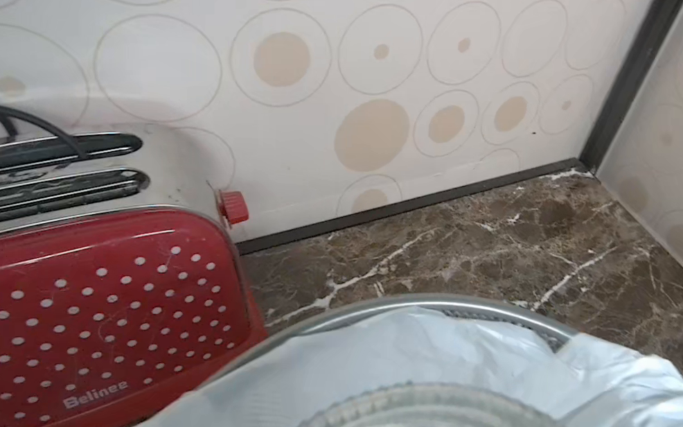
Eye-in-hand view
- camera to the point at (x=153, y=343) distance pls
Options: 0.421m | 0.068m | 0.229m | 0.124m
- 0.421m
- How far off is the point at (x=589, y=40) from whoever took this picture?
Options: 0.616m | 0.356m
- 0.616m
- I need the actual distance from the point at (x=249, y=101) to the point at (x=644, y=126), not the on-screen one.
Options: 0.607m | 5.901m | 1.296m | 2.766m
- 0.607m
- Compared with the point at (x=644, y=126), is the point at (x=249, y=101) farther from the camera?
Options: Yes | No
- No
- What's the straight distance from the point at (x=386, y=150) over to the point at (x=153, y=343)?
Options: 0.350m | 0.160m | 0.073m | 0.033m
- 0.350m
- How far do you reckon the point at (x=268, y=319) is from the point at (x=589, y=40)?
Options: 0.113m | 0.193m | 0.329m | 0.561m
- 0.561m
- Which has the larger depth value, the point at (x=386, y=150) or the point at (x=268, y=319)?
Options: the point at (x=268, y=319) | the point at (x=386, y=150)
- the point at (x=386, y=150)
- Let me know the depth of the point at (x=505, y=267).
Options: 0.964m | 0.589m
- 0.589m
